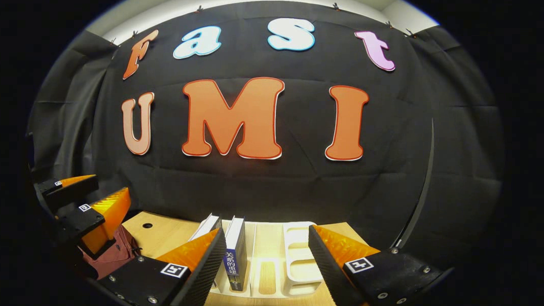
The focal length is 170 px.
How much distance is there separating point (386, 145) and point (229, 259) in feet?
2.166

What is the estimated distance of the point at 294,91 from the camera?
0.477m

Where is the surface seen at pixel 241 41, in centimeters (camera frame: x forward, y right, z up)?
(46.9, -10.4, 48.0)

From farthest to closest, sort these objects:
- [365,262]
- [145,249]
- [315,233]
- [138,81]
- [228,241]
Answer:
[138,81]
[145,249]
[228,241]
[315,233]
[365,262]

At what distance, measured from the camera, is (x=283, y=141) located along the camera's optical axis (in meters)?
0.502

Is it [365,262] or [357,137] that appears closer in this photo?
[365,262]

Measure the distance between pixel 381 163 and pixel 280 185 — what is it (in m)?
0.415

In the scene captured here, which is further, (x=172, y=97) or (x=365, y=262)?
(x=172, y=97)

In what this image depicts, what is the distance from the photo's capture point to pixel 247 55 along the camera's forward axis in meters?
0.473

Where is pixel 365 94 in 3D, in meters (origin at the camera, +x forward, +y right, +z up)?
(0.490, 0.344, 0.243)

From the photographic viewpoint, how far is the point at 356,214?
24.15 inches

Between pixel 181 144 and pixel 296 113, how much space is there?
403mm

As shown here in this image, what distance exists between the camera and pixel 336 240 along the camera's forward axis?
10.3 cm

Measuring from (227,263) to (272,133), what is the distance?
40.8 cm

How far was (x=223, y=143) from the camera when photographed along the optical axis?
49.8cm

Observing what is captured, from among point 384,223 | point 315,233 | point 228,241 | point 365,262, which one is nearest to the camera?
point 365,262

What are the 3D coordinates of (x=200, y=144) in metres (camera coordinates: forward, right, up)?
(0.501, -0.238, 0.032)

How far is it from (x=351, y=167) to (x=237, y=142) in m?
0.408

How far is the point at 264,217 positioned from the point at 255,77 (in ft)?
1.878

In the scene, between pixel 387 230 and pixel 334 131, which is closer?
pixel 334 131

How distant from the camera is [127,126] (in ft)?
1.623

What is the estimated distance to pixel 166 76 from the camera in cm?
46.8

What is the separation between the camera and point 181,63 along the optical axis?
46.8 cm
